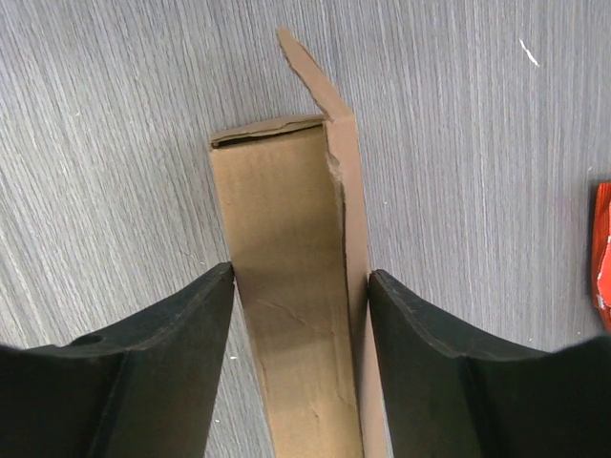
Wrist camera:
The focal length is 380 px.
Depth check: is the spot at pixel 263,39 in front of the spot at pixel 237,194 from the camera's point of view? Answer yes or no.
No
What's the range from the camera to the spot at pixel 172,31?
19.4 centimeters
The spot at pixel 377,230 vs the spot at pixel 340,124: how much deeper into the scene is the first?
13.3 centimeters
